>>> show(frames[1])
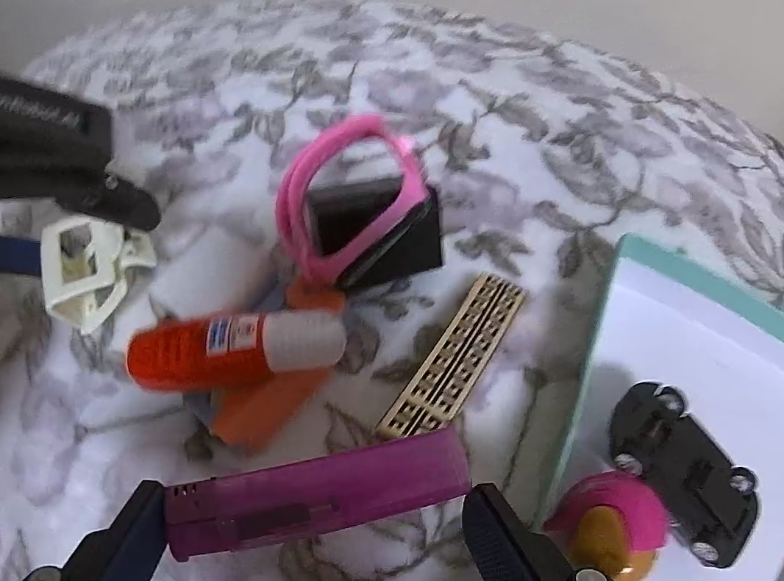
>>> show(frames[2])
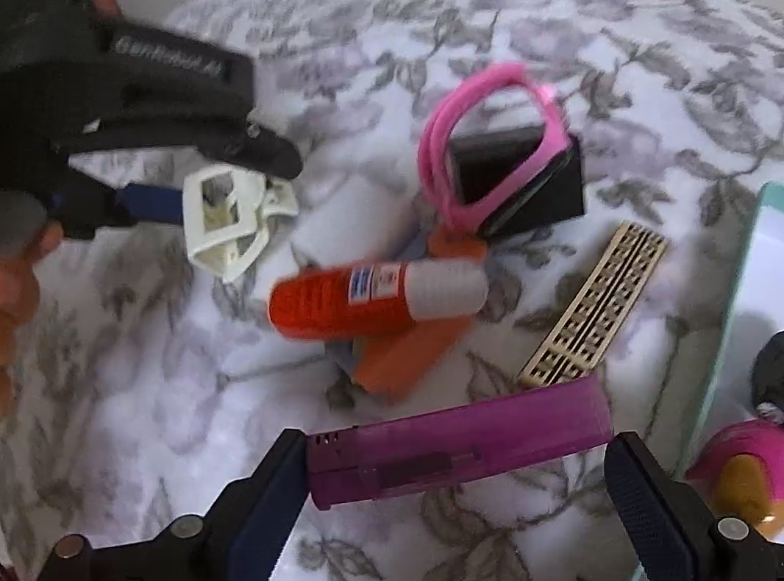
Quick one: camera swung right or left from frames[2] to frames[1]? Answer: right
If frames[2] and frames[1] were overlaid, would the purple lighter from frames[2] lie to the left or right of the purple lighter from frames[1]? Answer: right
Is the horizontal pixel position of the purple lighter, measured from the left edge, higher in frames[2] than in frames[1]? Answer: yes
